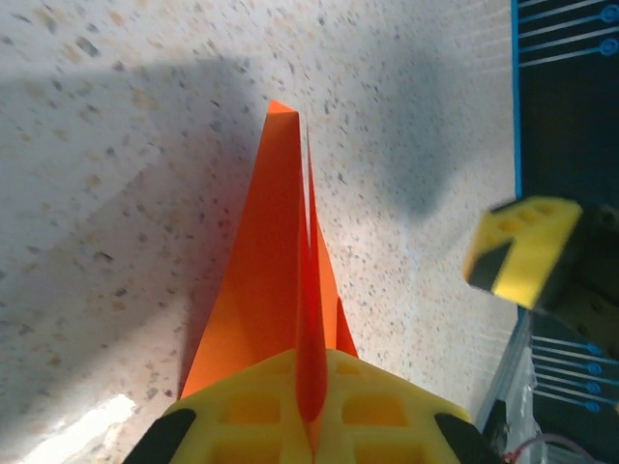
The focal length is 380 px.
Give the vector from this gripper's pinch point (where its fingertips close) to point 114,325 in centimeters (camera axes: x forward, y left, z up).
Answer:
(0.6, 5.3, 0.9)

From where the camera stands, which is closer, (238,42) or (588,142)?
(238,42)

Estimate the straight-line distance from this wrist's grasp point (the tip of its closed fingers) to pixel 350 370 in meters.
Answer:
0.017

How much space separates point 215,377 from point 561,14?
0.598m

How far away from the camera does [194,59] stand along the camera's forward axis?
11.4 centimetres

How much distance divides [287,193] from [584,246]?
163 millimetres

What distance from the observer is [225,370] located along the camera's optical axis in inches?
4.68

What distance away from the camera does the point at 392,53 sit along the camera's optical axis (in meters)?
0.212

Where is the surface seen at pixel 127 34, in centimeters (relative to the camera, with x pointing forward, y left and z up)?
(9.8, 4.8, 5.2)

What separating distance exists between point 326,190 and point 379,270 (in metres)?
0.066

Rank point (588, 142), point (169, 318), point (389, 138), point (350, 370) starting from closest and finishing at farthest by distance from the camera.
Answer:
point (350, 370) → point (169, 318) → point (389, 138) → point (588, 142)

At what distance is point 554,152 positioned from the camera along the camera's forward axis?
1.734 ft

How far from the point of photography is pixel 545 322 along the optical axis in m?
0.612

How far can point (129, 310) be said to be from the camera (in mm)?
102

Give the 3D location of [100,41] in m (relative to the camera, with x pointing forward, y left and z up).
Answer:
(0.093, 0.052, 0.048)

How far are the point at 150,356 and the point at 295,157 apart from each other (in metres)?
0.076

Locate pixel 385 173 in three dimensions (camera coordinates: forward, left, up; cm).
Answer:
(21.1, -4.3, 3.3)

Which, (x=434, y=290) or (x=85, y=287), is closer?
(x=85, y=287)

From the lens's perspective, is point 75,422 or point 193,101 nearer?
point 75,422

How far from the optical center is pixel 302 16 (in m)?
0.152

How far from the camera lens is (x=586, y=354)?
1.934ft

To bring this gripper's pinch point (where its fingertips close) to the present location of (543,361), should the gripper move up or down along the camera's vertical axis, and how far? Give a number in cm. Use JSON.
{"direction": "down", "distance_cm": 18.6}

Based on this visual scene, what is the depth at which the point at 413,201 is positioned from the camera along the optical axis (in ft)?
0.798

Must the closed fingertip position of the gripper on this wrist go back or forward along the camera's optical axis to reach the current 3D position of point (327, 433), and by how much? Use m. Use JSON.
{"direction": "back", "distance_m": 0.037}

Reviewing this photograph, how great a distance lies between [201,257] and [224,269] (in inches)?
0.41

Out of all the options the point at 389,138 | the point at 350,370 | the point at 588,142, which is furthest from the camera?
the point at 588,142

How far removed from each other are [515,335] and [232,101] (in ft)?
1.807
